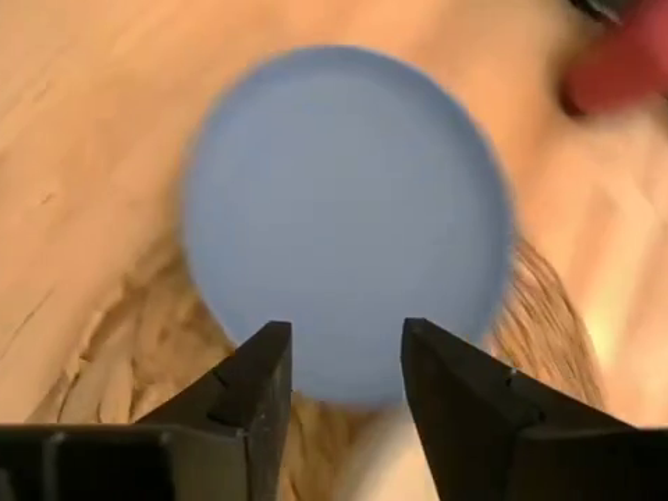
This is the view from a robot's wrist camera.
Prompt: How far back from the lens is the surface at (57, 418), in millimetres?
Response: 204 millimetres

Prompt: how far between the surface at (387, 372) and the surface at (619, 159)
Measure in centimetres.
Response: 30.2 centimetres

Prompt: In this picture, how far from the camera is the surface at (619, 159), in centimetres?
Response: 40.7 centimetres

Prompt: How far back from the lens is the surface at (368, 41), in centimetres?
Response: 32.0 centimetres

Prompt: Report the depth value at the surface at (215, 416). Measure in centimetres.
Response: 6.0 centimetres

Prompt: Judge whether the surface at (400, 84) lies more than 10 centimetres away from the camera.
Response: yes

